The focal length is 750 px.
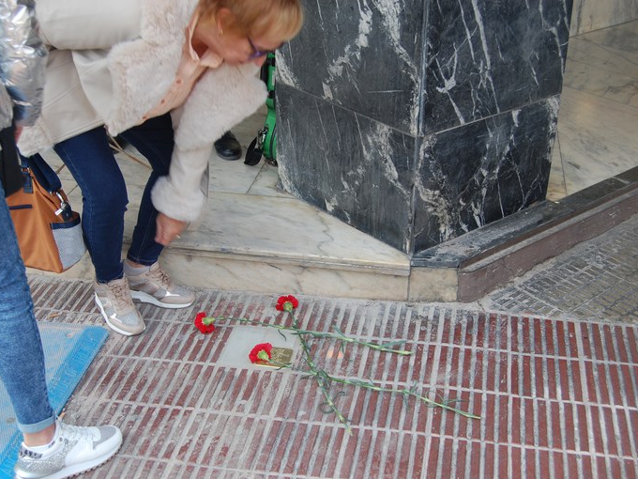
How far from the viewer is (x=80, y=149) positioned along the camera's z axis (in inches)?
97.4

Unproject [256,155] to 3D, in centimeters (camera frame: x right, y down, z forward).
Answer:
(-32, -43, 385)

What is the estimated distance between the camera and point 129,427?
8.30ft

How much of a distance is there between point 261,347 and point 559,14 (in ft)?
5.81

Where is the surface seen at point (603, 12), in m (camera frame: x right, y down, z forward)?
(2.27, -1.81, 6.04)

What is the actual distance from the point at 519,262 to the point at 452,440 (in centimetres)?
105

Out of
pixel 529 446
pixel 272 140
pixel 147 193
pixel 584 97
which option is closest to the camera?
pixel 529 446

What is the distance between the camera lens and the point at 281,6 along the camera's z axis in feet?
6.67

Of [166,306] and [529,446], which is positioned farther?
[166,306]

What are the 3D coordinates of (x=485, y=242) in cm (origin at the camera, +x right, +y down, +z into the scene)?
(70, 1, 316)

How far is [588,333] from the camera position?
2.91 m

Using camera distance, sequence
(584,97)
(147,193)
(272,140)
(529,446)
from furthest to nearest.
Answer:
(584,97)
(272,140)
(147,193)
(529,446)

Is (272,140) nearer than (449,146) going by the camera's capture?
No

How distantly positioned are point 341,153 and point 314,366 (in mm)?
953

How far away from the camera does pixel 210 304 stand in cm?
316

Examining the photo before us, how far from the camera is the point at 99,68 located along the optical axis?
214 centimetres

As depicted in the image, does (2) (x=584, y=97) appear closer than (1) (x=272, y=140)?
No

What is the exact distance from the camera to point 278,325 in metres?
2.99

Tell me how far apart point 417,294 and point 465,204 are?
43 cm

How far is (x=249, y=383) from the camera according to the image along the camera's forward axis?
8.90ft

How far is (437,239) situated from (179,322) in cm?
112

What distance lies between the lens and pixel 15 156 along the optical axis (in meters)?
2.09

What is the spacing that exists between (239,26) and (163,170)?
34.7 inches
